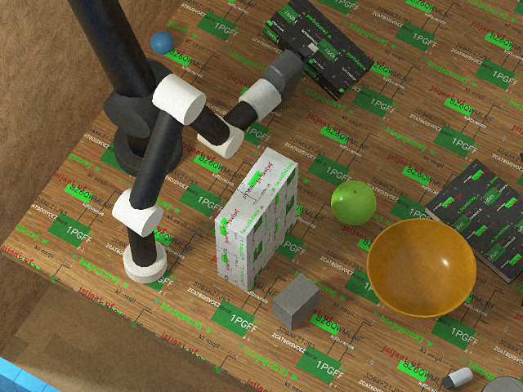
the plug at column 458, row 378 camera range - 2.4 meters.
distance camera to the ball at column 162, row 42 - 2.7 meters.
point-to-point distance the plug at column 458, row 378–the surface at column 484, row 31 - 0.7 meters.
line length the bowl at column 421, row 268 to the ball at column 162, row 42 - 0.6 meters.
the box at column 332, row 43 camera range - 2.6 meters.
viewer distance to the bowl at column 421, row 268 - 2.5 meters.
